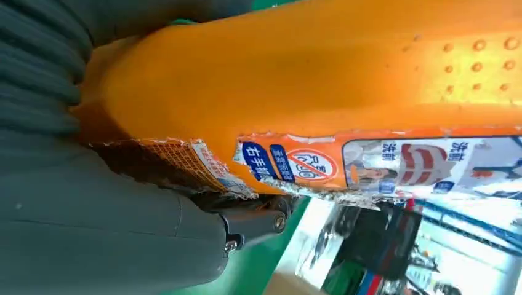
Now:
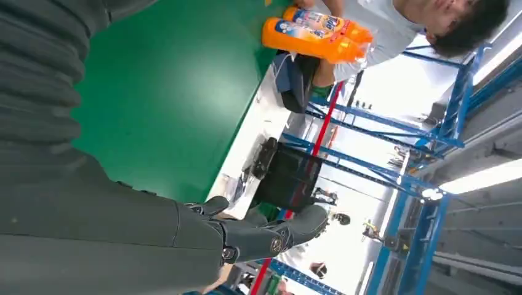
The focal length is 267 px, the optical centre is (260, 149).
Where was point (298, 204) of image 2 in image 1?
[390, 269]
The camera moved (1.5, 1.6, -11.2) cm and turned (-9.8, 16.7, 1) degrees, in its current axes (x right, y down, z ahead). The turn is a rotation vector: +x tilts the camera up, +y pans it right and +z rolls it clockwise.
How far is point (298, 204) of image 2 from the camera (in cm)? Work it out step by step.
Same point in image 1: (390, 269)
Lens distortion: small
Corrected for the turn = (390, 269) rotated by (9.8, -16.7, -1) degrees = (300, 208)
Disparity in y = 208 - 204 = 4 px, too small to triangulate
Estimated depth ≈ 204.0 cm
